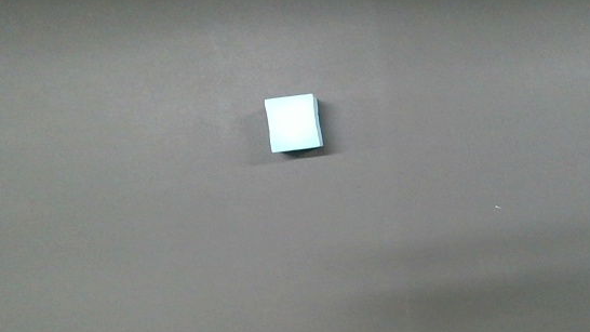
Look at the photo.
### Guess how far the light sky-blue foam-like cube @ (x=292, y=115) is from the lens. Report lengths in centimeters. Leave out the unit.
50.6

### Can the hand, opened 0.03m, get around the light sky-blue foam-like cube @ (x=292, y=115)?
No.

